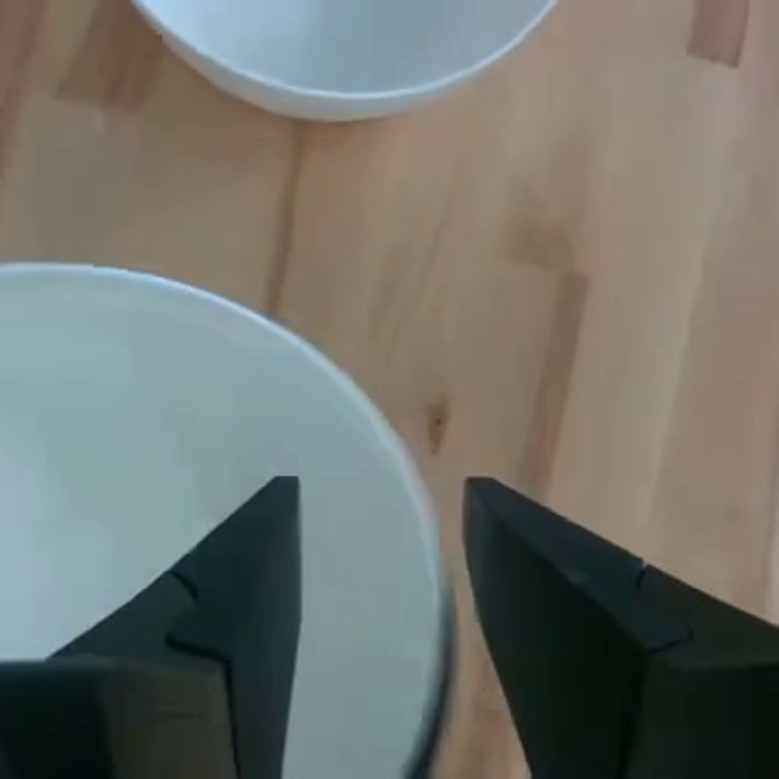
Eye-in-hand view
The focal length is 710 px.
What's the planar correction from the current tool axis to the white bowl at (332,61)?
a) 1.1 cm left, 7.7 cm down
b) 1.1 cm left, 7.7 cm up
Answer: b) 1.1 cm left, 7.7 cm up
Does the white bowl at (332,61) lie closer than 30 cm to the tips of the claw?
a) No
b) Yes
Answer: b) Yes
